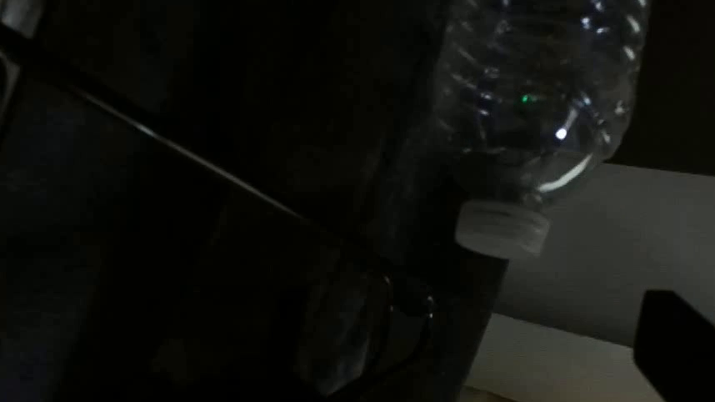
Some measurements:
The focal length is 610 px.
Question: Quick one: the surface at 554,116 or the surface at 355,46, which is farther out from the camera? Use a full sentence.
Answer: Seen from the camera, of the surface at 355,46 and the surface at 554,116 the further one is the surface at 355,46.

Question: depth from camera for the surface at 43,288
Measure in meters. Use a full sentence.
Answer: The camera sees the surface at 43,288 at a depth of 0.277 m.

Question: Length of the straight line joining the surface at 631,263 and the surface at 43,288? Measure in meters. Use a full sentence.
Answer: In the real scene, the surface at 631,263 and the surface at 43,288 are separated by 0.696 m, point to point.

